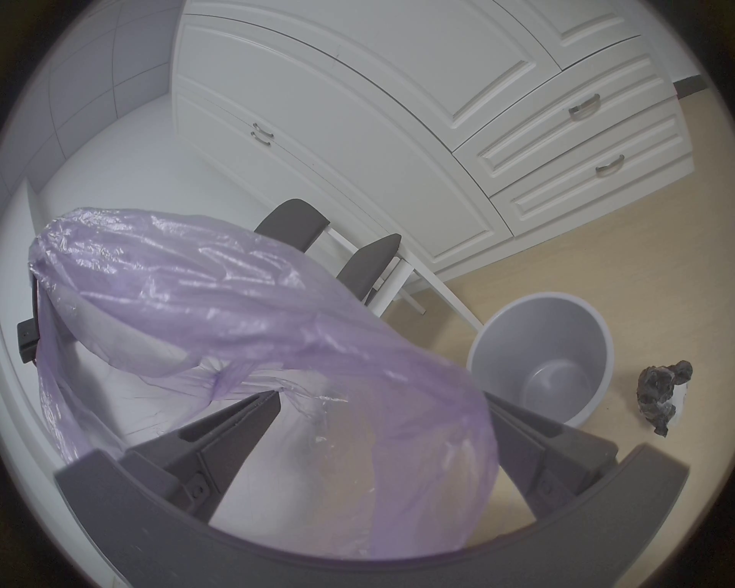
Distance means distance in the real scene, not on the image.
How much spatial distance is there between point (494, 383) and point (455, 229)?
1.817ft

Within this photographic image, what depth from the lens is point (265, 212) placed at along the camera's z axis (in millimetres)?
971

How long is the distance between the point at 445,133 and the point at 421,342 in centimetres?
75.8

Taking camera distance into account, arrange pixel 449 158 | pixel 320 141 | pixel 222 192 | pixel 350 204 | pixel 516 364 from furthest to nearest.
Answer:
1. pixel 222 192
2. pixel 350 204
3. pixel 320 141
4. pixel 449 158
5. pixel 516 364

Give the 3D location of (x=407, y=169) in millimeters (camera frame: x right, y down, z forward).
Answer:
(130, -407, 576)

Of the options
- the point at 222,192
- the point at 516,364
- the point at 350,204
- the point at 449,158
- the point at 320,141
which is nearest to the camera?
the point at 516,364

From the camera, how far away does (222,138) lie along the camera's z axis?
666mm

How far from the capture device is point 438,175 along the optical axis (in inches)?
21.81

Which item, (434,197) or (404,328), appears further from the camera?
(404,328)

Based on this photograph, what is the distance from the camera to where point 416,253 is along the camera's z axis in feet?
2.83

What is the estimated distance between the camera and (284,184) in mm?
805

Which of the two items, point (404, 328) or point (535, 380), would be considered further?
point (404, 328)

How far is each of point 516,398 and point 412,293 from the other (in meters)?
0.81

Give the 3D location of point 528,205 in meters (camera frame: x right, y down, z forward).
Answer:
(0.510, -0.282, 0.488)

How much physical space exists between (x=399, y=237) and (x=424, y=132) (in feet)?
1.14

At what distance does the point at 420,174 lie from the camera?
1.879 feet

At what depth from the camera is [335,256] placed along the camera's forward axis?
3.622 ft

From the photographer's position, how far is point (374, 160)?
1.939ft

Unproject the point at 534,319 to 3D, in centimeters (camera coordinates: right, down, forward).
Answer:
(30.9, 4.6, 29.9)

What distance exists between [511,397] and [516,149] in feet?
2.06

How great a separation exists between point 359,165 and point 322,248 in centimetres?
55.3

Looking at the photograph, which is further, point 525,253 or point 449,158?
point 525,253

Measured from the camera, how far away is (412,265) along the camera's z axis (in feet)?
1.55
